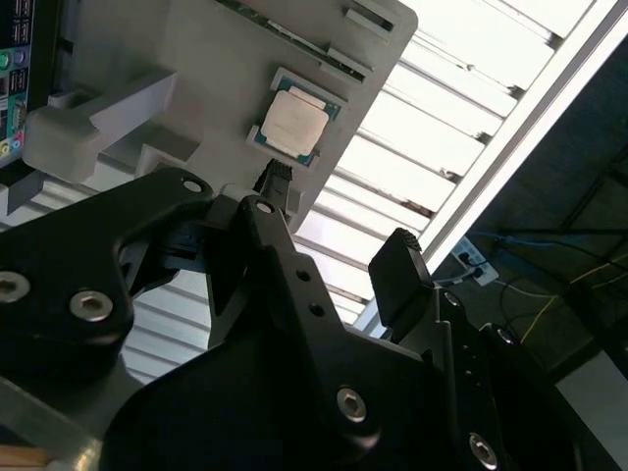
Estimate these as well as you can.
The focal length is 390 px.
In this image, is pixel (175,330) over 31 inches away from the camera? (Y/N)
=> N
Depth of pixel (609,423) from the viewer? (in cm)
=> approx. 141.2 centimeters
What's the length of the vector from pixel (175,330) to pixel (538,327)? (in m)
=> approx. 1.512 meters
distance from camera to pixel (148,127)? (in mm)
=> approx. 315 millimeters
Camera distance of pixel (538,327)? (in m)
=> approx. 1.511 meters
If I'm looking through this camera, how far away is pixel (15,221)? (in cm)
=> approx. 37.6 centimeters
